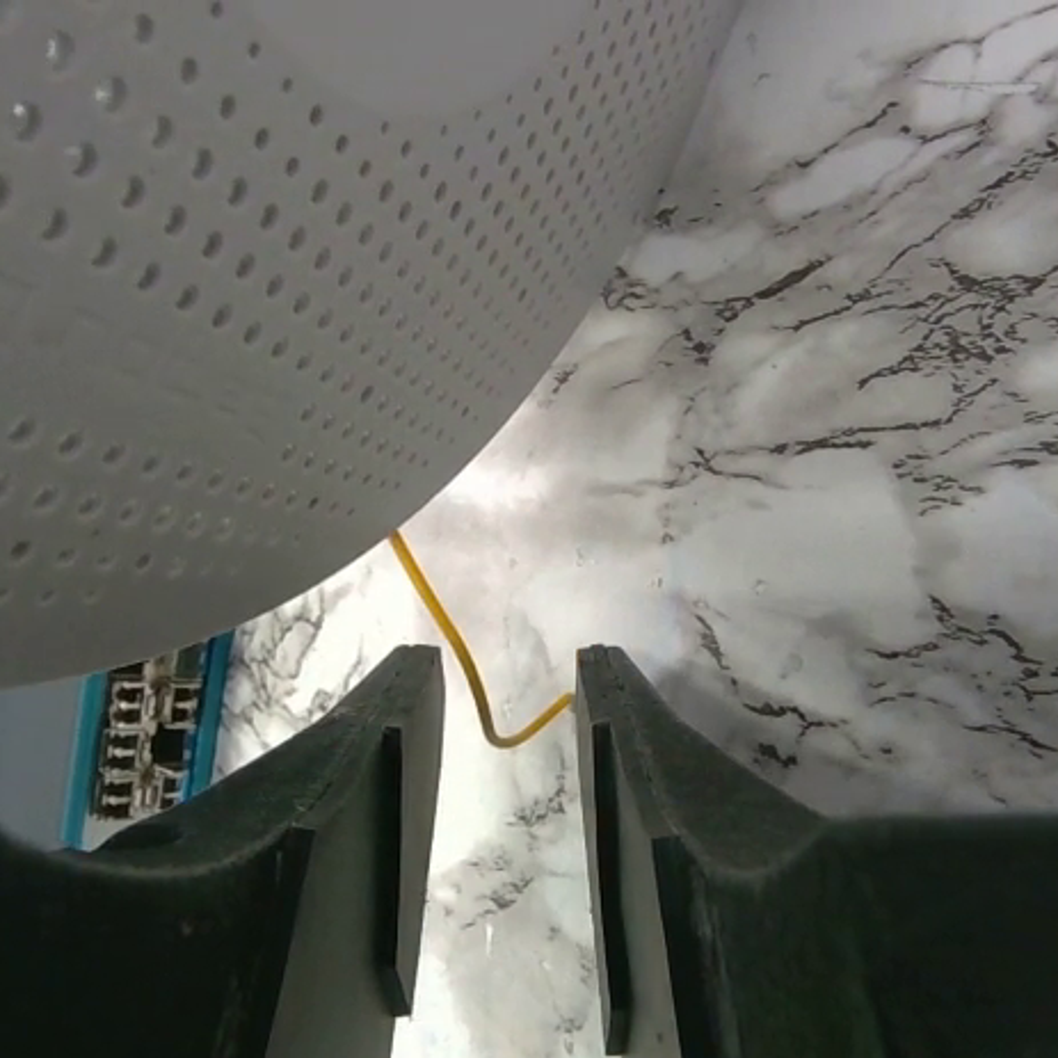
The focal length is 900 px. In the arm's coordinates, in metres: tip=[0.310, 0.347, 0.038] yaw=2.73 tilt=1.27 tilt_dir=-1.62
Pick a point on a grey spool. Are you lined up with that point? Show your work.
Grey spool: pixel (186, 284)
Where the gripper would land if it went straight down: (605, 679)
Gap right in the picture ≈ 0.051 m, ignoring height (the point only appears left of the landing spot because of the viewpoint)
Gap up in the picture ≈ 0.021 m
Picture right, in the arm's axes = (cos(yaw), sin(yaw)) = (cos(2.73), sin(2.73)) = (-0.916, 0.400)
Picture up, in the arm's axes = (-sin(yaw), cos(yaw)) = (-0.400, -0.916)
Move = gap right · picture right + gap up · picture up = 0.051 · (-0.916, 0.400) + 0.021 · (-0.400, -0.916) = (-0.055, 0.001) m
Goal = tip + move = (0.310, 0.347) + (-0.055, 0.001) = (0.255, 0.348) m
Length of the move = √((-0.055)² + 0.001²) = 0.055 m
Lined up (within 0.02 m)? 0.055 ≥ 0.02, so no
